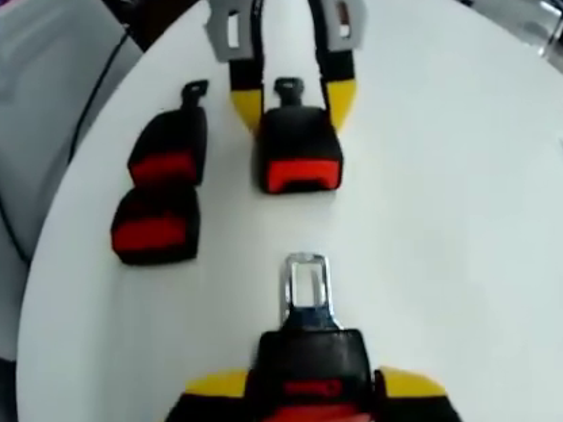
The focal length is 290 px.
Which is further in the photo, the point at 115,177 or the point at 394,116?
the point at 394,116

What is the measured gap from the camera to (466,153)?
0.221m

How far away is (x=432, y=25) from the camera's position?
51.2 cm

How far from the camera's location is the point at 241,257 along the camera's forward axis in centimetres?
16.4

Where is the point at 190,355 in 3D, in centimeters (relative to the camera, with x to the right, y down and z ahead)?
(-4.9, 7.4, 13.1)

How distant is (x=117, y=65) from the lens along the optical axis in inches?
12.88

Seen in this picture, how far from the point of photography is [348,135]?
0.227 m

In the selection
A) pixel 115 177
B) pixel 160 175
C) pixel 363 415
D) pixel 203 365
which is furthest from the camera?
pixel 115 177

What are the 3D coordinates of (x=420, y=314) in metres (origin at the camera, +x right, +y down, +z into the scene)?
(0.078, 0.057, 0.140)

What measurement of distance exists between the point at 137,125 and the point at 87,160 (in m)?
0.060

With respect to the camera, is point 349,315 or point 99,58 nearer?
point 349,315

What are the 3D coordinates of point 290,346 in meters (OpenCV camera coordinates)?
(0.003, 0.059, 0.114)

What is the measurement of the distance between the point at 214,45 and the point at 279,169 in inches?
3.62

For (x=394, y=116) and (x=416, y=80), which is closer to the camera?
(x=394, y=116)

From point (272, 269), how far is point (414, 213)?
0.340 ft

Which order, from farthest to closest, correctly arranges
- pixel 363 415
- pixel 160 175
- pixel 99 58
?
pixel 99 58 > pixel 160 175 > pixel 363 415

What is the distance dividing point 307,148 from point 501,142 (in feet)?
0.769

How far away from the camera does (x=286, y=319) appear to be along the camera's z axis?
0.438 ft

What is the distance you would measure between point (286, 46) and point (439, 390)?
0.399 meters

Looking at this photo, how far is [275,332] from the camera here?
0.122 m

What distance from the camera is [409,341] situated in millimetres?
132

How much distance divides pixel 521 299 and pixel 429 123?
182 millimetres

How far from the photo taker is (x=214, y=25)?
5.76 inches
